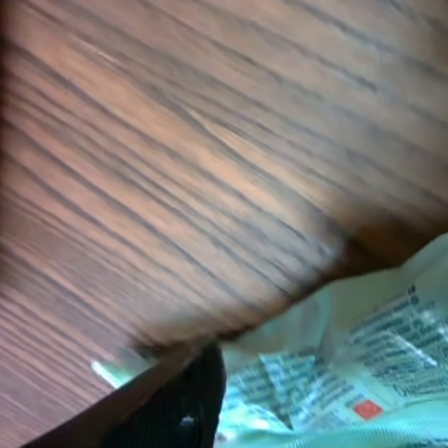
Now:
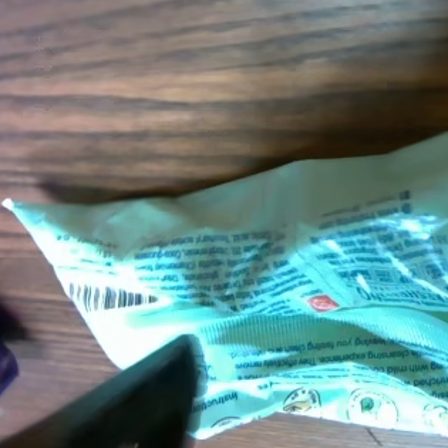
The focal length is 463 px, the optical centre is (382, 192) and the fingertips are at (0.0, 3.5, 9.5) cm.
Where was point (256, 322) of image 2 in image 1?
[315, 445]
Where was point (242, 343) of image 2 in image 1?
out of view
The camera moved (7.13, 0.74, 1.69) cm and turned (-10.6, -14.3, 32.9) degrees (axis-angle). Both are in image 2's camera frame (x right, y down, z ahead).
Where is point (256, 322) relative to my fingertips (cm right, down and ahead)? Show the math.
In image 1: (315, 445)
Lens distortion: small
Without the rotation = (315, 445) rotated by (10.6, 14.3, -32.9) degrees = (544, 317)
Parallax in x = 544 - 256 = 288 px
Pixels from centre = 544 - 382 = 162 px
Depth = (focal length * move right - pixels from centre * move ahead) / parallax = (463 * 7.13 - 162 * 1.69) / 288 = (3301.19 - 273.78) / 288 = 3027.41 / 288 = 10.5 cm
Right of the camera = (x - centre x) * depth / focal length = (256 - 382) * 10.5 / 463 = -2.9 cm
Down from the camera = (y - centre y) * depth / focal length = (322 - 192) * 10.5 / 463 = 2.9 cm
From the fingertips = (right, down, depth) - fingertips = (-2.9, 2.9, 10.5) - (0.0, 3.5, 9.5) = (-2.9, -0.6, 1.0) cm
Between the fingers? maybe
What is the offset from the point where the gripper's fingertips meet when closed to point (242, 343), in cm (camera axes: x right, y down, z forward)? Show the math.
In image 1: out of view, so can't triangulate
Estimated depth ≈ 10.7 cm
Right of the camera = (x - centre x) * depth / focal length = (242 - 382) * 10.7 / 463 = -3.2 cm
Down from the camera = (y - centre y) * depth / focal length = (343 - 192) * 10.7 / 463 = 3.5 cm
From the fingertips = (right, down, depth) - fingertips = (-3.2, 3.5, 10.7) - (0.0, 3.5, 9.5) = (-3.2, 0.0, 1.2) cm
Between the fingers? maybe
